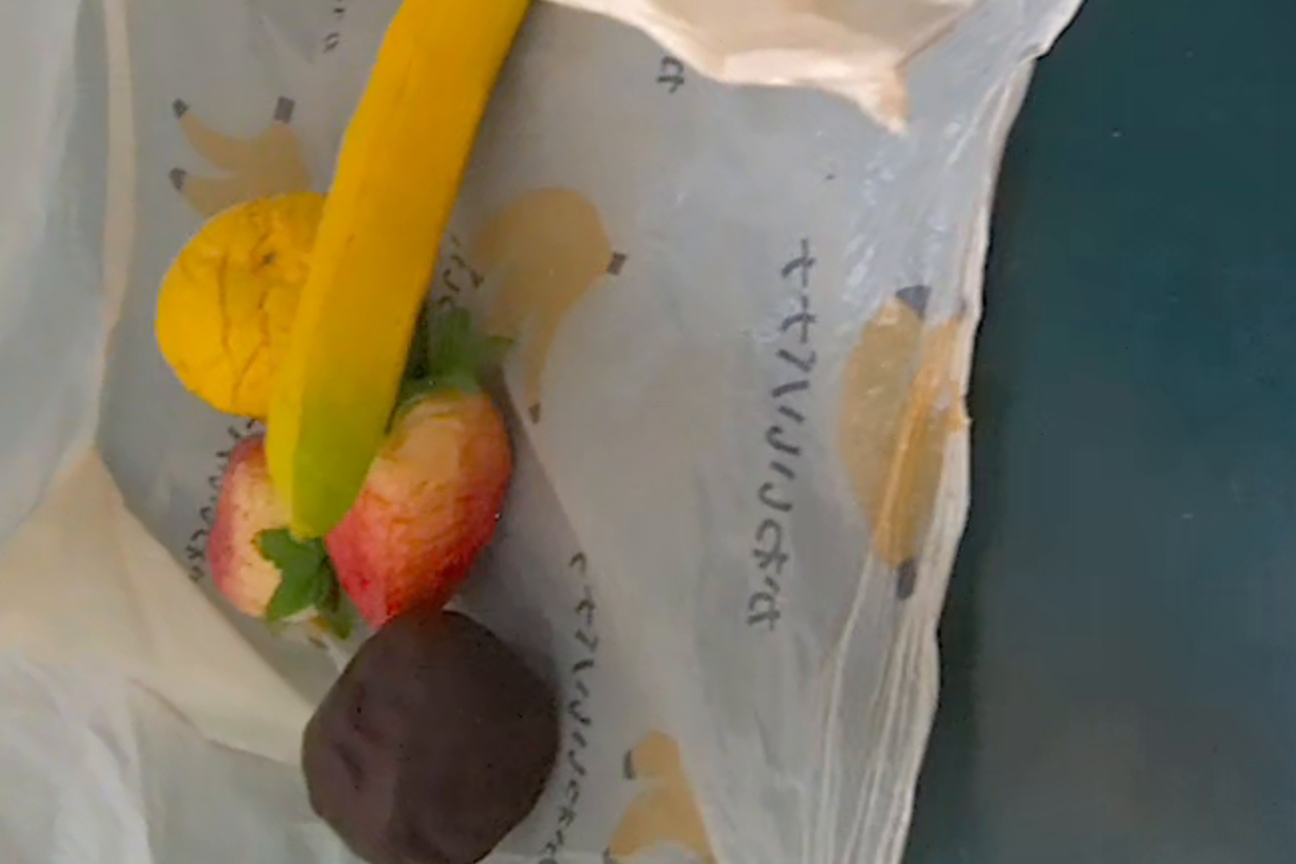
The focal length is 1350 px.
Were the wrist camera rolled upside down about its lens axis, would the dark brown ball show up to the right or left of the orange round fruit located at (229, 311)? left
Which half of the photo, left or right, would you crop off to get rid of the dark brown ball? left
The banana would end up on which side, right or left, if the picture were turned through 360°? left
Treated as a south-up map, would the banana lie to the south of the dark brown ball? yes
